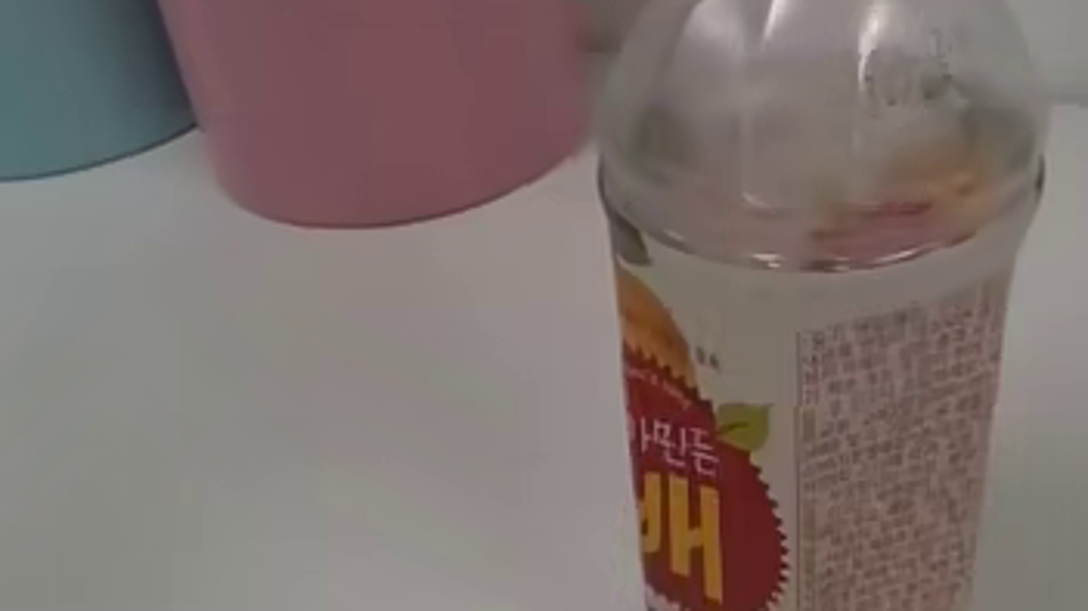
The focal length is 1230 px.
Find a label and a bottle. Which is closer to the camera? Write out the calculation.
Label: pixel (807, 503), depth ~ 18.5 cm
Bottle: pixel (822, 172), depth ~ 15.9 cm
Compare the depths: 15.9 < 18.5
Answer: bottle
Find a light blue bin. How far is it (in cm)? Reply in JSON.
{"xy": [41, 13], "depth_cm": 46.2}
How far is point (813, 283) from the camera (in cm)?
16.4
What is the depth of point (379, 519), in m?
0.33
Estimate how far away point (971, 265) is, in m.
0.17
